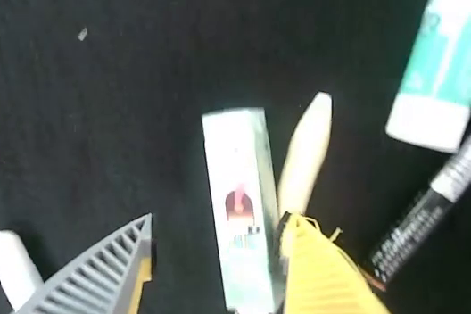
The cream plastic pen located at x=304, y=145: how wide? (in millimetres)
12 millimetres
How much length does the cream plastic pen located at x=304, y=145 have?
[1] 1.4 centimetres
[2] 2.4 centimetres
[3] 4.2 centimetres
3
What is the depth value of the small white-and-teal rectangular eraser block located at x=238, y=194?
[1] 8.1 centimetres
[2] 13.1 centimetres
2
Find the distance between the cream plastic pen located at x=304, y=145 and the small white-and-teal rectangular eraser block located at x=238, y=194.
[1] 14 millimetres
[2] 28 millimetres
2
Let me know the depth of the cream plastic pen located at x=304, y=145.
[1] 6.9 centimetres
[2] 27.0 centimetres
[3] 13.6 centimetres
3
